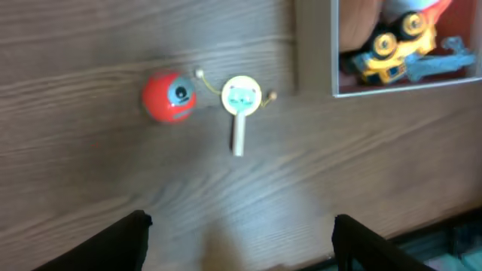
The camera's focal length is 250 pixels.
Need to move the gripper away from the red ball — which way sideways should it go?
right
is the wooden handle too far away for the fingertips if they can only reach 0.4 meters? Answer yes or no.
No.
Would a 0.08 meters forward shift leave the gripper's fingertips short of the red ball? Answer yes or no.
Yes.
